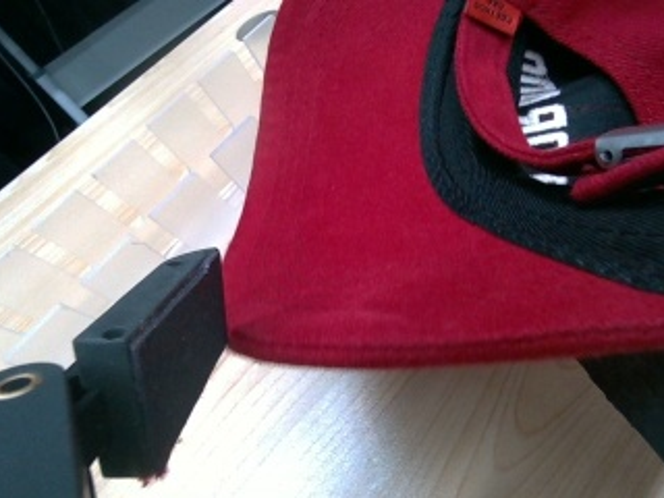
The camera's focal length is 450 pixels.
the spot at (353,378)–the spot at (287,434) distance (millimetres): 36
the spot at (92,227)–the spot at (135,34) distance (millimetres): 1740
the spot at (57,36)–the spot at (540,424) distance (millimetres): 1908
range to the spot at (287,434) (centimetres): 19.1
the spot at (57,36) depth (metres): 1.570
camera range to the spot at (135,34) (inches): 66.7
